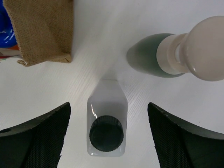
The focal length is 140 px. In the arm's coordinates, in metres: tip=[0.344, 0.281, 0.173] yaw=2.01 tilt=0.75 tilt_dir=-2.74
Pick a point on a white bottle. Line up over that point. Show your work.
White bottle: at (106, 101)
Where the gripper would land: (108, 103)
Error right in the picture ≈ -0.001 m
Error up in the picture ≈ 0.002 m
Picture right, in the arm's axes = (cos(yaw), sin(yaw)) = (cos(2.01), sin(2.01)) = (-0.425, 0.905)
Picture up, in the arm's axes = (-sin(yaw), cos(yaw)) = (-0.905, -0.425)
Move = error right × picture right + error up × picture up = -0.001 × (-0.425, 0.905) + 0.002 × (-0.905, -0.425) = (-0.001, -0.002) m
Target = tip + move = (0.344, 0.281) + (-0.001, -0.002) = (0.343, 0.279) m
Length of the move = √((-0.001)² + (-0.002)²) = 0.002 m
Lined up to begin with (within 0.02 m)? 0.002 < 0.02, so yes
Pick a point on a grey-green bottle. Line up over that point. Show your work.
Grey-green bottle: at (145, 57)
Where the gripper would land: (108, 103)
Error right in the picture ≈ 0.050 m
Error up in the picture ≈ 0.053 m
Picture right, in the arm's axes = (cos(yaw), sin(yaw)) = (cos(2.01), sin(2.01)) = (-0.425, 0.905)
Picture up, in the arm's axes = (-sin(yaw), cos(yaw)) = (-0.905, -0.425)
Move = error right × picture right + error up × picture up = 0.050 × (-0.425, 0.905) + 0.053 × (-0.905, -0.425) = (-0.069, 0.023) m
Target = tip + move = (0.344, 0.281) + (-0.069, 0.023) = (0.275, 0.304) m
Length of the move = √((-0.069)² + 0.023²) = 0.073 m
Lined up to begin with (within 0.02 m)? 0.073 ≥ 0.02, so no
